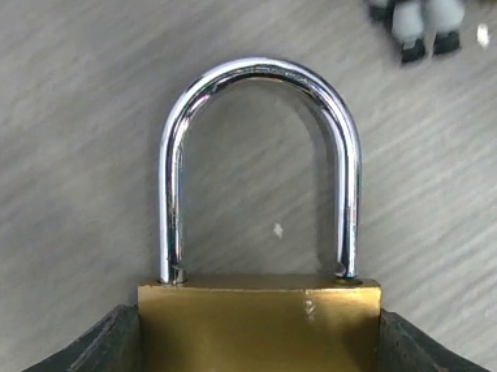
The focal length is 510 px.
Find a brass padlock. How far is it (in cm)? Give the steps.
Position in the image: (259, 367)
Edges: (160, 259), (355, 259)
Span in pixels = 355 - 160 = 195 px
Physical span ≈ 5.6 cm
Distance from the camera = focal length · physical span / span in pixels = 510 · 5.6 / 195 = 14.6 cm
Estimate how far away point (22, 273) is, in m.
0.148
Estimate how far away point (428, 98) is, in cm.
14.6
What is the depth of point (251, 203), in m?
0.148
